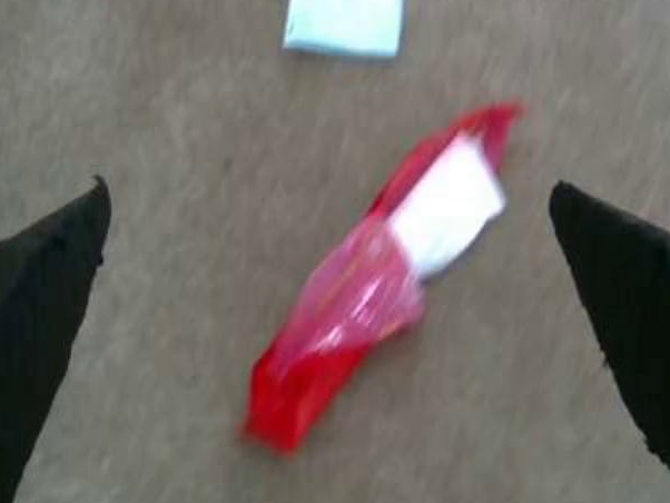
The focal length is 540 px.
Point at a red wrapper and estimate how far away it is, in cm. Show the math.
Pixel: (361, 297)
Edge pixels: (346, 239), (422, 300)
Apparent size = √((422 - 346)² + (300 - 239)²) = 97 px
Real size ≈ 5.6 cm
Distance from the camera = focal length × real size / apparent size = 540 × 5.6 / 97 = 31.2 cm
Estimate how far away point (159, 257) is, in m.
0.392
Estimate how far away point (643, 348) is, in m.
0.096
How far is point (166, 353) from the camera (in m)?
0.366
